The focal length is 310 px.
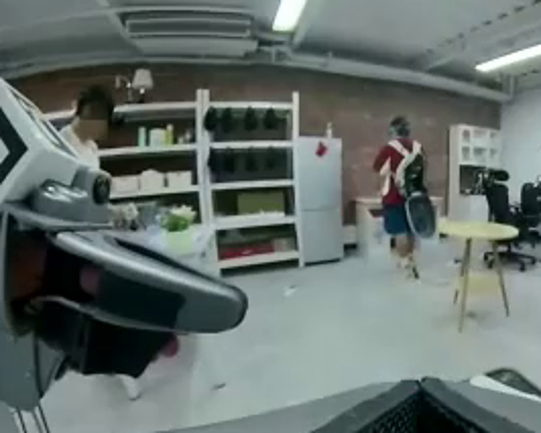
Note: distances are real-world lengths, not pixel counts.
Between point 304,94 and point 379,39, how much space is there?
48.47 inches

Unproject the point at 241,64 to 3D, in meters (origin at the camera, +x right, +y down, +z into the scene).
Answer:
(-0.481, -1.938, 4.044)

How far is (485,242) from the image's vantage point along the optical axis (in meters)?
3.596

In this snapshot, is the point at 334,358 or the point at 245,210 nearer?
the point at 334,358

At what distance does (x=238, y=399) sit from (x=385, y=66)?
4.131 metres

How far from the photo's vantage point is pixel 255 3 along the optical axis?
304.3cm

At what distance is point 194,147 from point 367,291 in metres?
2.336

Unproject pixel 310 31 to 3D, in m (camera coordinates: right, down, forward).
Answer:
(0.325, -2.282, 3.623)

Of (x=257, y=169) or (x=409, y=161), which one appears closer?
(x=409, y=161)

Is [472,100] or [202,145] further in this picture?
[472,100]

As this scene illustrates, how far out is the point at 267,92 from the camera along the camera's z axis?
4.118m

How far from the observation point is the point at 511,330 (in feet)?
5.171

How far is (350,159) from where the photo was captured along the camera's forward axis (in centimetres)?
427.4

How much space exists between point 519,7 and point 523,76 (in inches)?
99.59

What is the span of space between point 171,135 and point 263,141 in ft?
3.385

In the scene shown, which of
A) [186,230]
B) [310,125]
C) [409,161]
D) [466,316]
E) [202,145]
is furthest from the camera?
[310,125]

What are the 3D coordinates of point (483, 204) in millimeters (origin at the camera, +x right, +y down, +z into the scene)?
(3194, -233, 3954)

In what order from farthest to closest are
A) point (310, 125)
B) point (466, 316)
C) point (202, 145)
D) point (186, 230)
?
point (310, 125) > point (202, 145) > point (466, 316) > point (186, 230)

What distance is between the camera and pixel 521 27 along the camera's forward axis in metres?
2.119

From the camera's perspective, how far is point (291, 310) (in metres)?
2.629

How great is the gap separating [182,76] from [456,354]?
427.3 centimetres

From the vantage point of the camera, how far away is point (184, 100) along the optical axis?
4090 millimetres

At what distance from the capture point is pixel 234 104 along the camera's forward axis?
3.466 meters
